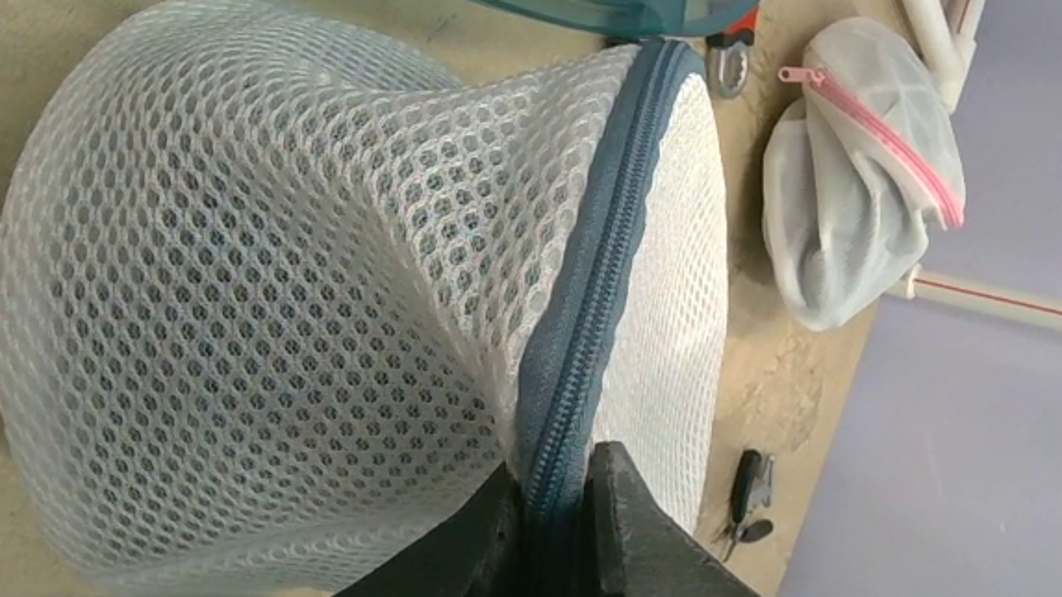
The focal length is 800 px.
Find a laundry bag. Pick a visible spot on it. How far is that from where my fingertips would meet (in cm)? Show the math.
Where the fingertips would meet: at (570, 456), depth ≈ 14.8 cm
Laundry bag: at (864, 182), depth ≈ 44.2 cm
Ahead = object depth - fingertip depth = 44.2 - 14.8 = 29.4 cm
Right of the fingertips ≈ 14.8 cm
Down from the fingertips ≈ -10.2 cm
Distance = sqrt(ahead^2 + right^2 + down^2) = sqrt(29.4^2 + 14.8^2 + (-10.2)^2) = 34.5 cm
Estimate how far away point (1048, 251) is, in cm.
77.5
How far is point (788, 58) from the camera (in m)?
0.494
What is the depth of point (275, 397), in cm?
14.8
